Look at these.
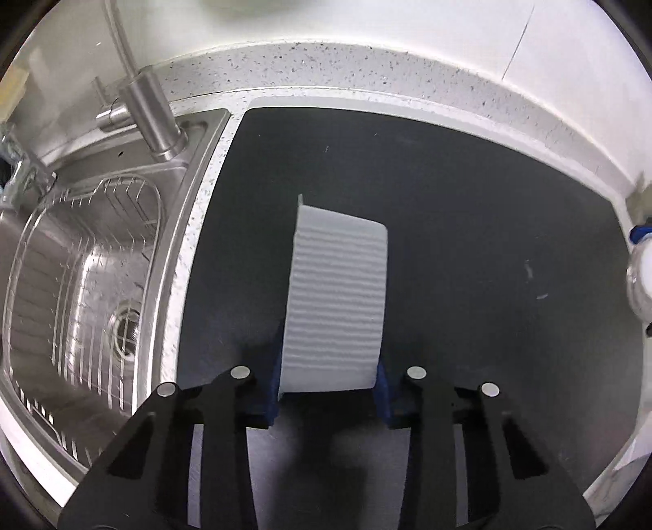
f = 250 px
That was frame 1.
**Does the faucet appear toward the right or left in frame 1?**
left

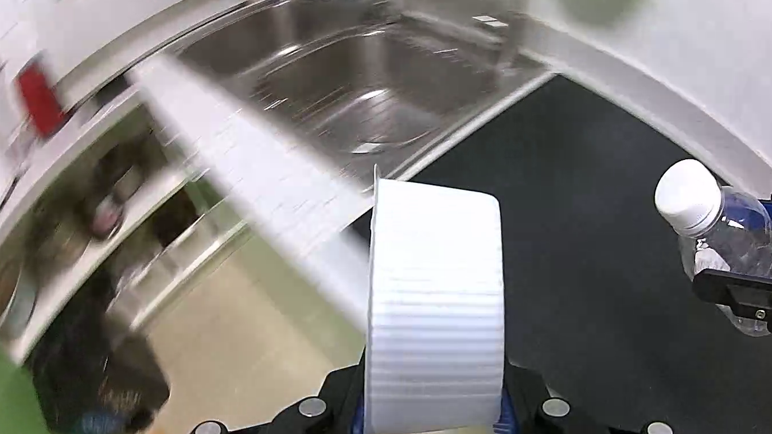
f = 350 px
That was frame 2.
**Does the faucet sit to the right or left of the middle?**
right

